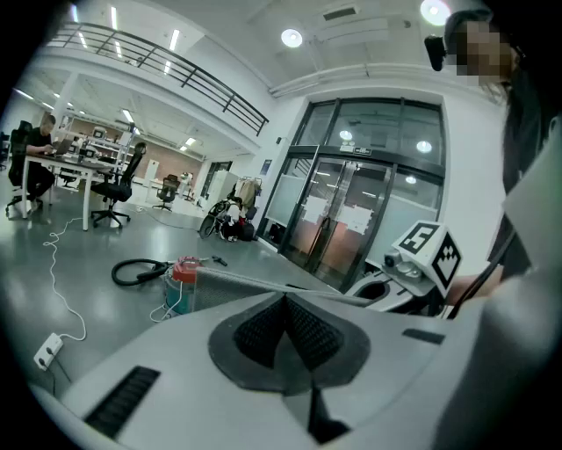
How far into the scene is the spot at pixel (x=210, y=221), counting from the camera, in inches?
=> 92.7 inches
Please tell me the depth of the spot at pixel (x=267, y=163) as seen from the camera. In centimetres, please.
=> 341.1 centimetres
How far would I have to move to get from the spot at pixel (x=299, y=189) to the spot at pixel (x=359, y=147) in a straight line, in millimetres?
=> 1609 millimetres
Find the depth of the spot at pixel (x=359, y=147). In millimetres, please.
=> 2216 millimetres
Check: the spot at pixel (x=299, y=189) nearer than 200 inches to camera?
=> yep
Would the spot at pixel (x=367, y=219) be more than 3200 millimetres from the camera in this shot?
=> nope
